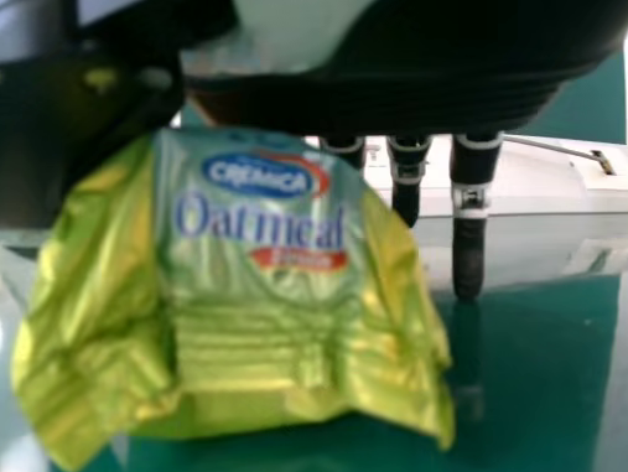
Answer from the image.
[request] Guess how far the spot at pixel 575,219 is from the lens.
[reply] 18.0 inches.
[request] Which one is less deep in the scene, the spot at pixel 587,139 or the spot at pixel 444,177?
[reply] The spot at pixel 444,177.
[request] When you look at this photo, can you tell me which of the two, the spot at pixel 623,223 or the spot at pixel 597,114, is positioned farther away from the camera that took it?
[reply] The spot at pixel 597,114.
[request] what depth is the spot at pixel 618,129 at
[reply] 24.1 inches.
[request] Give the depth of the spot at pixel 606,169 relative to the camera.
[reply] 20.5 inches.
